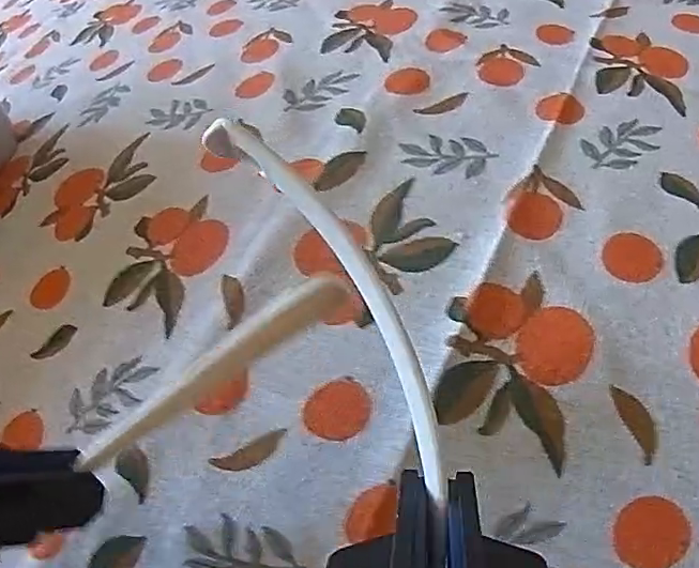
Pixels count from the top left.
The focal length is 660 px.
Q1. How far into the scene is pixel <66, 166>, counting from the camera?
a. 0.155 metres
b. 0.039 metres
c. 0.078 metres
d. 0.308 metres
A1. d

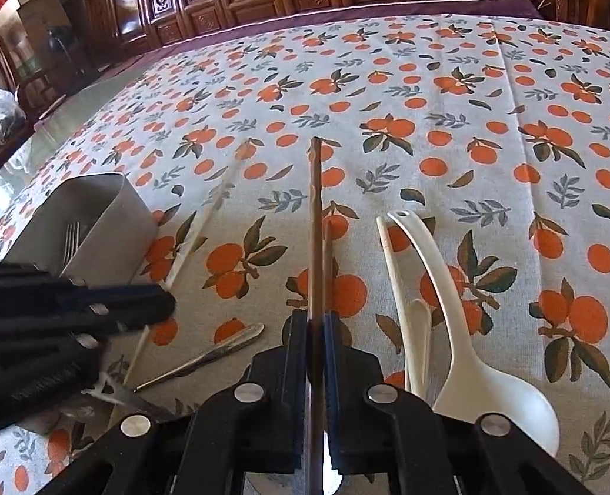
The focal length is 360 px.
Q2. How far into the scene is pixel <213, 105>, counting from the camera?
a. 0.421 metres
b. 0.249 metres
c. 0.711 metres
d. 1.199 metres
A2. a

